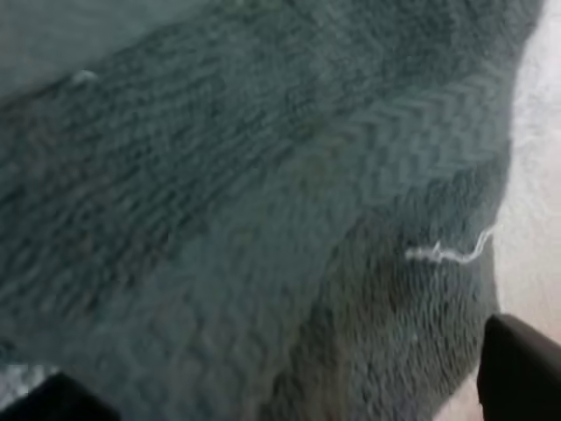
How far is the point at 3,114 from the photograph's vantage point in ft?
0.232

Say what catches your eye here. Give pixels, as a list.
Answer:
- mat [289, 202]
- folded towel [264, 218]
- thread [447, 253]
